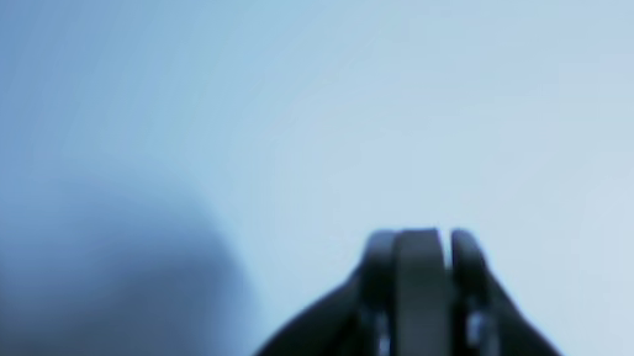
Estimate, in the real 3D scene, the distance from the spot at [538, 63] to the spot at [249, 54]. I need it in cm. -> 9.7
Tell me the distance from the viewpoint to the spot at [477, 53]. I need it in cm. -> 21.5
Please tell me the depth of the spot at [307, 86] as seen from the camera. I need it in cm. -> 23.1
How distant is the spot at [157, 185] from the spot at [194, 234] (cm)? -> 2.3
